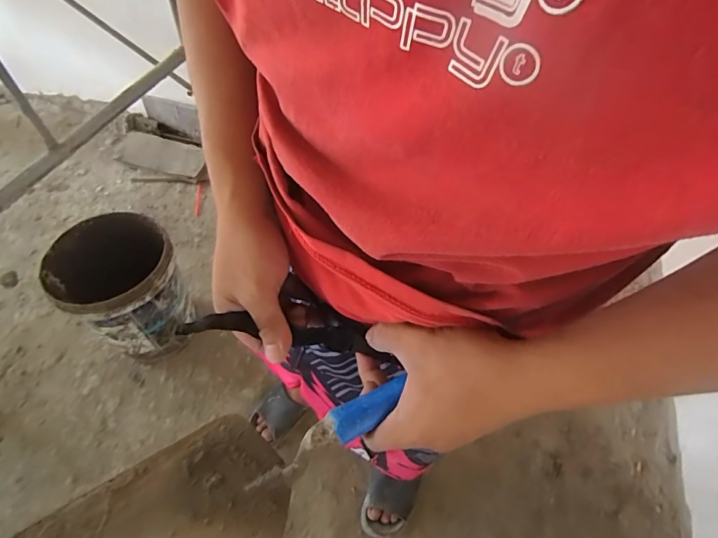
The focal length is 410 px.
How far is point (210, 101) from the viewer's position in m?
0.321

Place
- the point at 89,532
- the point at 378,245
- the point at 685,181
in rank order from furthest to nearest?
the point at 89,532 → the point at 378,245 → the point at 685,181

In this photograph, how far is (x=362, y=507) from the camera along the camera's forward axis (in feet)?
3.357

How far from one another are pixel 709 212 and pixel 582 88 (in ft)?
0.210

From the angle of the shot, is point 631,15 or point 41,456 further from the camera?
point 41,456

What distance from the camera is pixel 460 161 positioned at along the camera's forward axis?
7.89 inches

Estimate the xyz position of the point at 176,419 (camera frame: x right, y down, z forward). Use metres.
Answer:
(-0.514, 0.424, 1.135)

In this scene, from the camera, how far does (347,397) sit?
461 millimetres

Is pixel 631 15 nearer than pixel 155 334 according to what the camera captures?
Yes

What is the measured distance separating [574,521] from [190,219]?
1.544m

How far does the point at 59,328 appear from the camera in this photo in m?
1.257

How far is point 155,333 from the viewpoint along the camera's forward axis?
1.125 meters

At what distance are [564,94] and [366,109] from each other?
3.86 inches

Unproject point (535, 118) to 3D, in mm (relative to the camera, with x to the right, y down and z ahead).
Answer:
(69, -59, 164)

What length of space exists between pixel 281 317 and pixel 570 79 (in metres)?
0.250

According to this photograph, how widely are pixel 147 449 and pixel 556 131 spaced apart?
1.263m

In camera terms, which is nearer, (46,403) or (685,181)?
(685,181)

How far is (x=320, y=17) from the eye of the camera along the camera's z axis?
197 millimetres

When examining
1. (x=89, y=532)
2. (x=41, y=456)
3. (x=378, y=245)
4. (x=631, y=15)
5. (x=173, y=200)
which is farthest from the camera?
(x=173, y=200)

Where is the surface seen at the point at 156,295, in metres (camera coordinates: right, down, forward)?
(-0.505, 0.067, 0.999)

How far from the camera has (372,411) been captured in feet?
0.981

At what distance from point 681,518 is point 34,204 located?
2.295 meters

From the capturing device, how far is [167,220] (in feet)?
5.123
